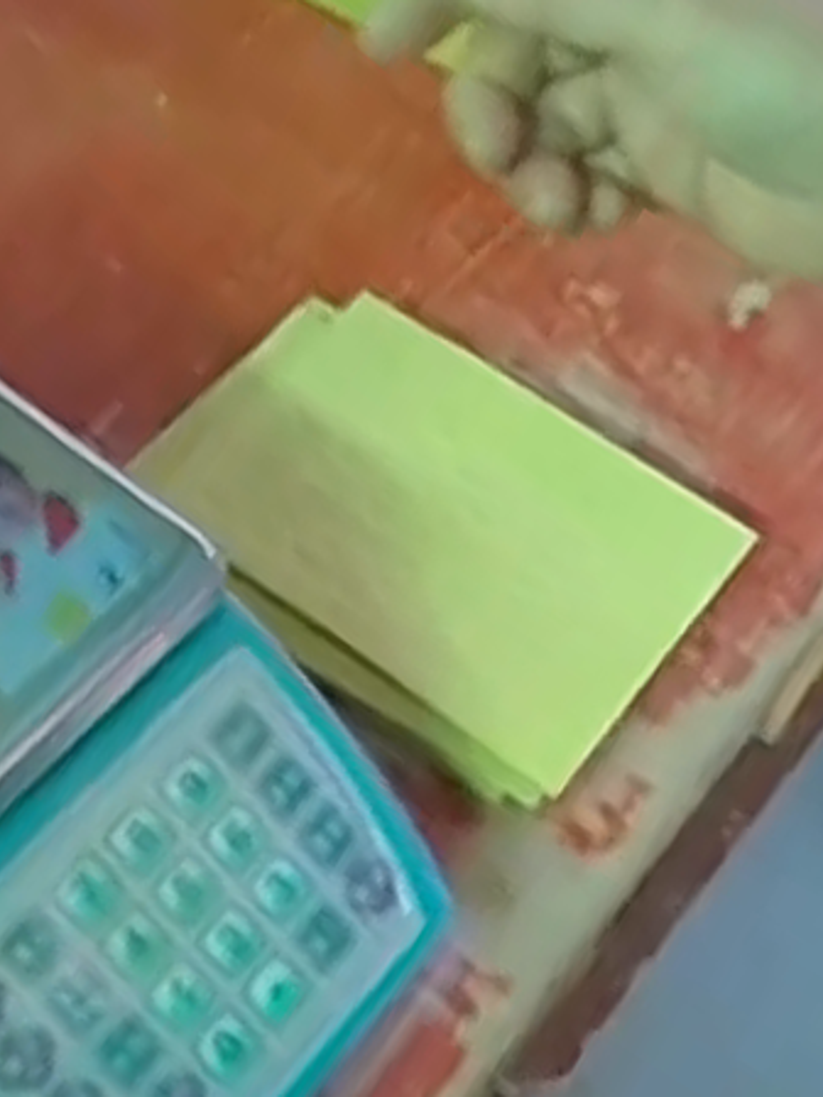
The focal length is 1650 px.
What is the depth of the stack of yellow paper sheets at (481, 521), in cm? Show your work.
Edge pixels: (222, 372), (646, 685)
Real span ≈ 16.7 cm
Apparent span = sqrt((646 - 222)^2 + (685 - 372)^2) = 527 px
Distance = focal length * real span / apparent span = 1650 * 16.7 / 527 = 52.3 cm
